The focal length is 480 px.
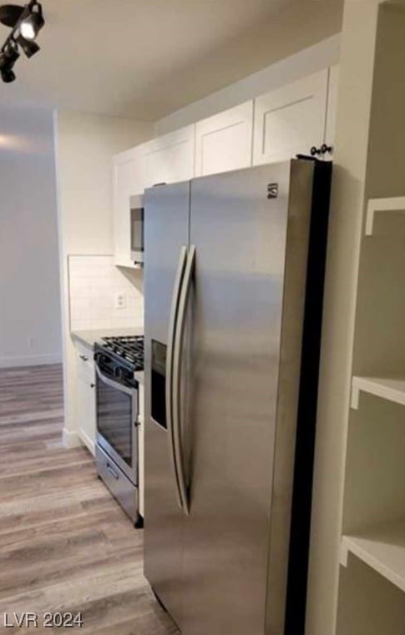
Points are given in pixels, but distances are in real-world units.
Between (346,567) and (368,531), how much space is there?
4.6 inches

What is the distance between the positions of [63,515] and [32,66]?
259 cm

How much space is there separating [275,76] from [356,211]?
1644 mm

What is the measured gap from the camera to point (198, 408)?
1683 mm

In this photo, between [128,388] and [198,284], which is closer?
[198,284]

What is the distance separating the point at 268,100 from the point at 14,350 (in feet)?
18.1

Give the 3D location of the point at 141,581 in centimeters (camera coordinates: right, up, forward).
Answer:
(-30, -130, 239)

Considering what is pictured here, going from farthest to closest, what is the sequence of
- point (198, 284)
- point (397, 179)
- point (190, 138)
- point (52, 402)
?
point (52, 402)
point (190, 138)
point (198, 284)
point (397, 179)

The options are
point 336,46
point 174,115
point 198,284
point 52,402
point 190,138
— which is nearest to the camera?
point 198,284

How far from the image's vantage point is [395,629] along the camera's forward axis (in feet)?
4.64

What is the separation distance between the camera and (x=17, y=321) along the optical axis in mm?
6463

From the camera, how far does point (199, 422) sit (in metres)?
1.69

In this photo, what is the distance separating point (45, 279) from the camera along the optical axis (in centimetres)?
655

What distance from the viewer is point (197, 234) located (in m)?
1.65

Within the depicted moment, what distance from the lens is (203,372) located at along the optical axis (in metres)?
1.64

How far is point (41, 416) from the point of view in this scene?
15.3ft

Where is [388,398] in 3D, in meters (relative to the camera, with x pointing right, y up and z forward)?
(0.43, -0.19, 1.11)

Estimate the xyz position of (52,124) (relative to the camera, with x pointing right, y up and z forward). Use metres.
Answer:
(-1.21, 1.55, 3.89)

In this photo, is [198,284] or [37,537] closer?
[198,284]

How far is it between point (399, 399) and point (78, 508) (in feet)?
8.27

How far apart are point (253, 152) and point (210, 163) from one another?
0.38 m

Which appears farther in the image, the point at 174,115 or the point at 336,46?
the point at 174,115

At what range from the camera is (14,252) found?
6319 mm
